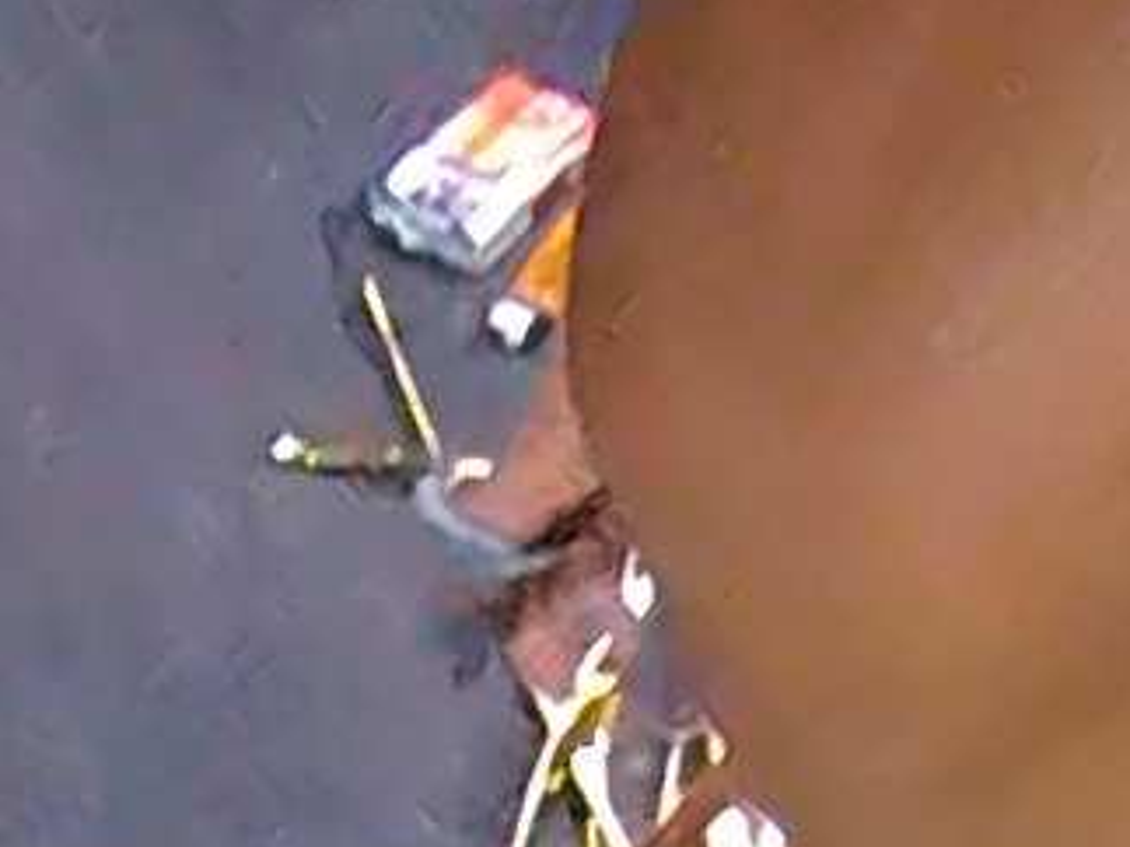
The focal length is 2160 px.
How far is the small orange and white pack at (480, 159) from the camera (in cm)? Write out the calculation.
Opposite edges: (563, 88), (405, 255)
Actual size ≈ 9.5 cm
Apparent size = √((563 - 405)² + (255 - 88)²) = 230 px
Distance from the camera = focal length · actual size / apparent size = 2160 · 9.5 / 230 = 89.2 cm
